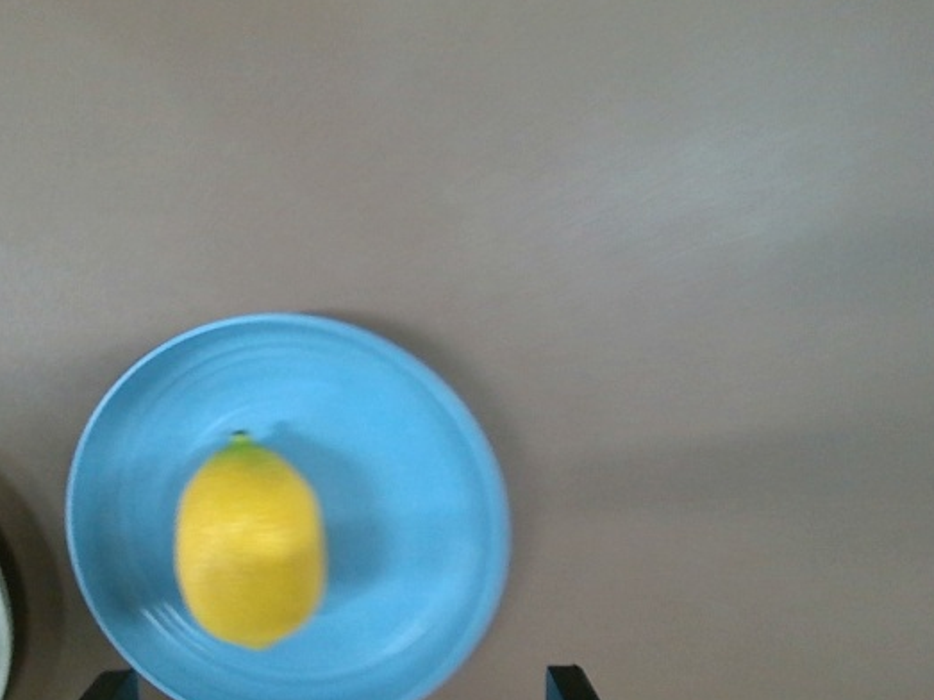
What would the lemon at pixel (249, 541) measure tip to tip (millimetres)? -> The true length of the lemon at pixel (249, 541), not its pixel size, is 88mm.
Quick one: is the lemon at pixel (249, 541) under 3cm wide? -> no
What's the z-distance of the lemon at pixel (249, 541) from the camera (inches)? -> In camera coordinates, the lemon at pixel (249, 541) has a depth of 10.8in.
